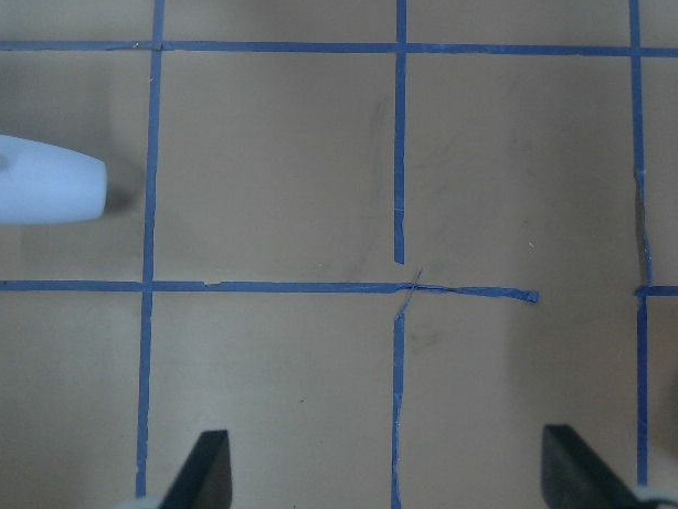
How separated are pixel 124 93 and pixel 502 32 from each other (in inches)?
15.07

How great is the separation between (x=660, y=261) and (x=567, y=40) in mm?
240

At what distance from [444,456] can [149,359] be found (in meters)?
0.30

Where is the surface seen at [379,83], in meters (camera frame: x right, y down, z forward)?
(0.040, -0.171, 0.510)

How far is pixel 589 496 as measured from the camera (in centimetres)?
11.7

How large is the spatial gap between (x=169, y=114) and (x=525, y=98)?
35.4 cm

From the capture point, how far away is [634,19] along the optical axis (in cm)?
51.3

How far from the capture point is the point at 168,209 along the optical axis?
0.51 metres

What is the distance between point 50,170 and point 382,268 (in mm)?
306

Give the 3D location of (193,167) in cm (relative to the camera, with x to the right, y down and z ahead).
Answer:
(-14.3, -8.6, 50.7)

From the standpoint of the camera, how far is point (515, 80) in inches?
20.09

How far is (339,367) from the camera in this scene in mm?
499

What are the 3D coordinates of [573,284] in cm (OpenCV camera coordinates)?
(23.1, 2.9, 50.2)

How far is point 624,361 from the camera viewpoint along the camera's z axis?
0.50 m

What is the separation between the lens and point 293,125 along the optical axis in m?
0.51

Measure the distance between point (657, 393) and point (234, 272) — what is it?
1.414 ft

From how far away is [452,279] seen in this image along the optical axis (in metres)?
0.50

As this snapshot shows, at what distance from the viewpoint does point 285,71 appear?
0.51m
